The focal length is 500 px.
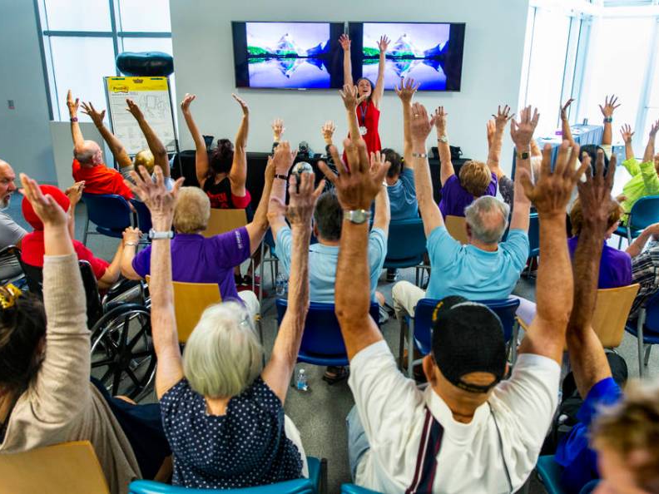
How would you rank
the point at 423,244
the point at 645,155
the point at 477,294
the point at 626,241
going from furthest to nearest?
the point at 626,241 > the point at 645,155 > the point at 423,244 > the point at 477,294

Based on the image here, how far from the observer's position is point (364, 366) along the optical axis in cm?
130

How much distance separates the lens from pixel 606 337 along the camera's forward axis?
2733 millimetres

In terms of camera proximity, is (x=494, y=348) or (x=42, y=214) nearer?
(x=494, y=348)

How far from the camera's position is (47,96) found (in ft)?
27.5

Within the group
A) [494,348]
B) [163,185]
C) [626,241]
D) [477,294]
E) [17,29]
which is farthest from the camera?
[17,29]

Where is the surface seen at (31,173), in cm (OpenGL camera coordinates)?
(-503, 124, -857)

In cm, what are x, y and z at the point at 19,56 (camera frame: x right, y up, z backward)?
(-497, 305, -814)

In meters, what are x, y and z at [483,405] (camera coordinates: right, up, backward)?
(0.37, -0.38, -1.19)

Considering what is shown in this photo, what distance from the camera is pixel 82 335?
1439 millimetres

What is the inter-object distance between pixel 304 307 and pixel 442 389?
0.65 m

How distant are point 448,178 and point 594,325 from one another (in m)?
1.83

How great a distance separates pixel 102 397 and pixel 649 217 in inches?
189

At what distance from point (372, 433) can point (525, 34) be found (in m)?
6.78

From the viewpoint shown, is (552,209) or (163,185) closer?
(552,209)

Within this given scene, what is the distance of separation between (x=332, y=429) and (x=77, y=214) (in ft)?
20.4

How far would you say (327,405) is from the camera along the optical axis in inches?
117

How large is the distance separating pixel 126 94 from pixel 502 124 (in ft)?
18.4

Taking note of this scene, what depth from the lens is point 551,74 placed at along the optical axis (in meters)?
9.05

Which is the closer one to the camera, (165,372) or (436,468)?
(436,468)

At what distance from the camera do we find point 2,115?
27.2 ft

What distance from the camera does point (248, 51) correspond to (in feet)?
22.8

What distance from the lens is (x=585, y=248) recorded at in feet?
4.90
